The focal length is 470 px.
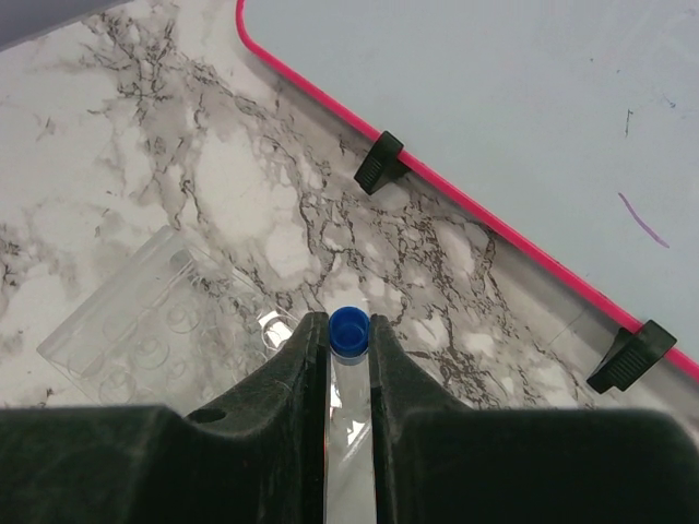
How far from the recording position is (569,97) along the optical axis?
0.203 metres

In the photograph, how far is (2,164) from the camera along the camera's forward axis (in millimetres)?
287

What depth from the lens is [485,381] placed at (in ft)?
0.727

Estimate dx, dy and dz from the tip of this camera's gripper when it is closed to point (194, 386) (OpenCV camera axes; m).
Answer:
(-0.073, 0.039, 0.075)

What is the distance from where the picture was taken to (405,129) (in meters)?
0.247

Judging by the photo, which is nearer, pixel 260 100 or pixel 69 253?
pixel 69 253

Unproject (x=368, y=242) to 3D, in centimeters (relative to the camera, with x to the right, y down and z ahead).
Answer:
(1.1, -1.0, 25.7)

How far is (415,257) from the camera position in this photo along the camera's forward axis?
0.828 feet

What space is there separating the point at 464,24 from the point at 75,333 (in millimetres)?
242

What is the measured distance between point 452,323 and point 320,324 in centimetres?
12.1

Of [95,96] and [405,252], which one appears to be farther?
[95,96]

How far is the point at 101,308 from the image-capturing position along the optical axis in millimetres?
243

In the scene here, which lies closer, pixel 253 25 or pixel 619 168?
pixel 619 168

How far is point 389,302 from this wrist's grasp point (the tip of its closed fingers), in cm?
9.4

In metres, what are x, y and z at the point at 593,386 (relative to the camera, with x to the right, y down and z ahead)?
(0.114, 0.058, 0.215)

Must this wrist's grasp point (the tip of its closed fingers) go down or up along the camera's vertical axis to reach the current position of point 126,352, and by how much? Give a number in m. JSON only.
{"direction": "down", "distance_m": 0.024}

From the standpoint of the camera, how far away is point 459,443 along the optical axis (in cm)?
3.2

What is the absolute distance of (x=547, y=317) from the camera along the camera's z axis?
0.235 meters

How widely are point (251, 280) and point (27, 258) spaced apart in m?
0.122

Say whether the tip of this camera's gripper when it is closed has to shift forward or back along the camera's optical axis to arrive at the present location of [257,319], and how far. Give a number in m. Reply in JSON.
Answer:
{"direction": "forward", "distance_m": 0.089}

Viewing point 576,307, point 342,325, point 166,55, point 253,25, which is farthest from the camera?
point 166,55

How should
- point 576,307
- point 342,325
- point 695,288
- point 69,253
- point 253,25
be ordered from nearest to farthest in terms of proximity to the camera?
point 342,325 → point 695,288 → point 576,307 → point 69,253 → point 253,25

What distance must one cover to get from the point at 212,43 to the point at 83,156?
118 millimetres

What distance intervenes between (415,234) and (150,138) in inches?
6.79

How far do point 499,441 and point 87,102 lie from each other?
0.348m

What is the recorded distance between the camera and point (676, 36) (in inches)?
7.07

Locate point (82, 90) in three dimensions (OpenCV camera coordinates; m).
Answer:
(-0.173, -0.112, 0.313)
